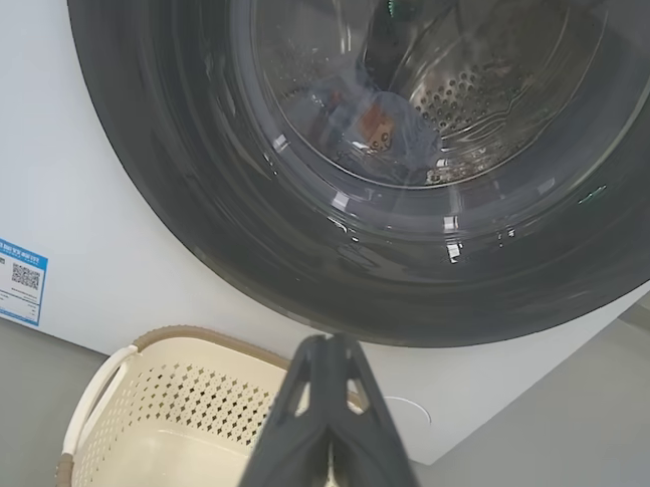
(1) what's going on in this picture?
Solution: a gripper is in front of a white front-loading washing machine with a pale, crumpled cloth item in the drum and a cream basket below.
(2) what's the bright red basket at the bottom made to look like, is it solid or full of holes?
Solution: it's cream, not red, and has holes
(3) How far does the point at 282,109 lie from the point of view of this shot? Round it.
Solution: around 41 cm
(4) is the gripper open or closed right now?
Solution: it looks closed, with the fingertips together.
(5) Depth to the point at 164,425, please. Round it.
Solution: around 54 cm
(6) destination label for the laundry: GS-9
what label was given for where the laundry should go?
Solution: the laundry should go to GS-9.
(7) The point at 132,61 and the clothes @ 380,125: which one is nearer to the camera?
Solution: the point at 132,61
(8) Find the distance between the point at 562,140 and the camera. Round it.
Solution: around 39 cm
